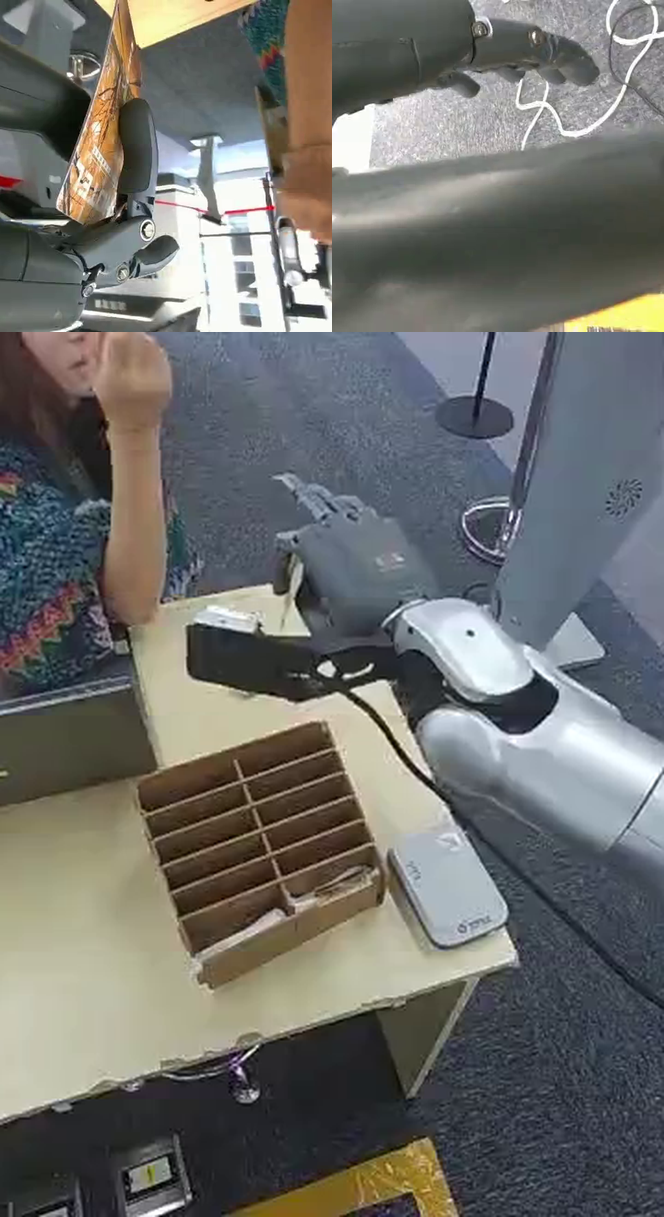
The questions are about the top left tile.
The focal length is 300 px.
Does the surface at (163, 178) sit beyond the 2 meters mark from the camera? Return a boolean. True
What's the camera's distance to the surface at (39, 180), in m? 1.11 meters
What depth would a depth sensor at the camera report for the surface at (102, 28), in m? 1.54 meters
